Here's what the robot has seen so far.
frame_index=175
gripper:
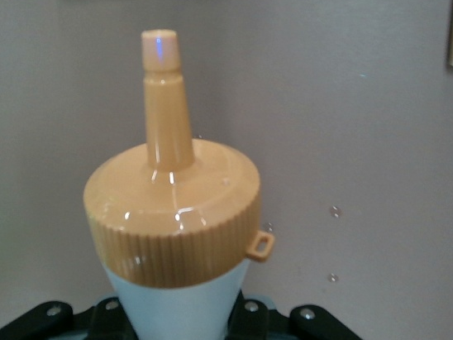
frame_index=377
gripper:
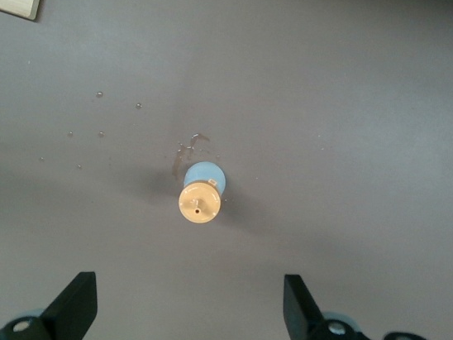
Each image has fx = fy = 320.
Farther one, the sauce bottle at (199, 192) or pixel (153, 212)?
pixel (153, 212)
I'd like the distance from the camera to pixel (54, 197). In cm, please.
55.9
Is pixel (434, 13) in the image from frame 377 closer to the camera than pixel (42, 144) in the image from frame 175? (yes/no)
no
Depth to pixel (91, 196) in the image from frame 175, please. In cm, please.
8.8
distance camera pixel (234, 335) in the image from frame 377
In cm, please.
60.7
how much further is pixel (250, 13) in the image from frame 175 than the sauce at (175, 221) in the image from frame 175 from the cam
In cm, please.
22.7
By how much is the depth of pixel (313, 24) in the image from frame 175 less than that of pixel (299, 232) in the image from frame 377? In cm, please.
28.4
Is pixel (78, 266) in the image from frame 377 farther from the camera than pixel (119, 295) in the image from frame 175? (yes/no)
yes
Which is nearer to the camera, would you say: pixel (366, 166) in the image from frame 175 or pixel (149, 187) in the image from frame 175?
pixel (149, 187) in the image from frame 175
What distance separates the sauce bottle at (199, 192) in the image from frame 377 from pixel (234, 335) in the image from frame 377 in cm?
35.3
